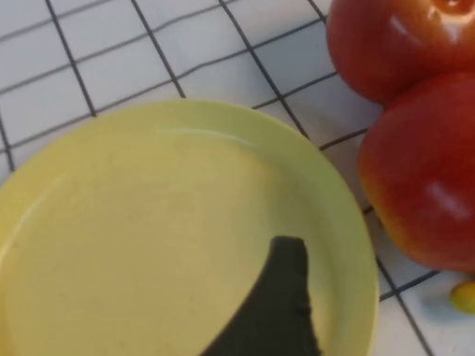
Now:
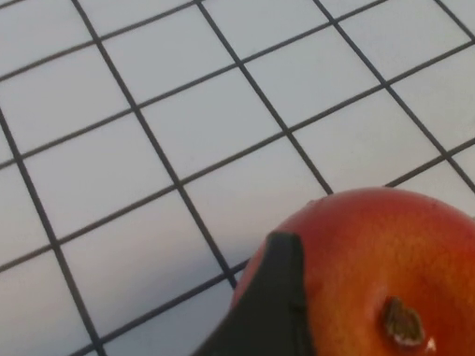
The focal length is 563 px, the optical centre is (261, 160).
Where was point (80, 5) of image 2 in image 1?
out of view
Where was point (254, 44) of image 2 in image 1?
out of view
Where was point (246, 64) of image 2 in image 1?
out of view
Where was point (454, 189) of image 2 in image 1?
out of view
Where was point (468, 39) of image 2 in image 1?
out of view
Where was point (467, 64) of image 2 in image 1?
out of view
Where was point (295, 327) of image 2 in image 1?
on the gripper
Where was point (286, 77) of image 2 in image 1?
out of view
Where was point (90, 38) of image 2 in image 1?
out of view
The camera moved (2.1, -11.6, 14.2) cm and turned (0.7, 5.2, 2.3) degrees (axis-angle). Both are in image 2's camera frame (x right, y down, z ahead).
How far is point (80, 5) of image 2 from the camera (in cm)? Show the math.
Match in image 1: out of view, so can't triangulate
Depth ≈ 25.4 cm
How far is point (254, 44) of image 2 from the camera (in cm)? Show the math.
Match in image 1: out of view, so can't triangulate
Depth ≈ 24.2 cm
